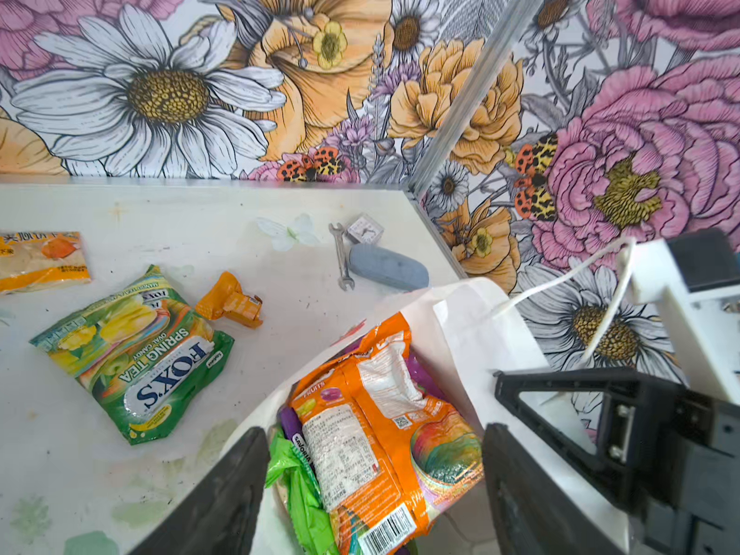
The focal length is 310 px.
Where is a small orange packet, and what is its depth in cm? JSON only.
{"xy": [231, 302], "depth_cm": 43.1}
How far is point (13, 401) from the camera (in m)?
0.30
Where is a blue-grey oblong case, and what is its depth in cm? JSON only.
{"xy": [386, 274], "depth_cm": 56.5}
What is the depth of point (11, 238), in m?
0.35
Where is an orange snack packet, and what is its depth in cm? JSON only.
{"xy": [378, 432], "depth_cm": 20.8}
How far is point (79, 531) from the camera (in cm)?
27.0
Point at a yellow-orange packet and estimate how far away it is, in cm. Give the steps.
Position in the image: (24, 261)
Opposite edges: (21, 232), (29, 290)
Size in the image = sqrt((29 - 21)^2 + (290 - 232)^2) = 59 px
True size ≈ 6.4 cm
Depth = focal length * true size / size in the image = 310 * 6.4 / 59 = 33.6 cm
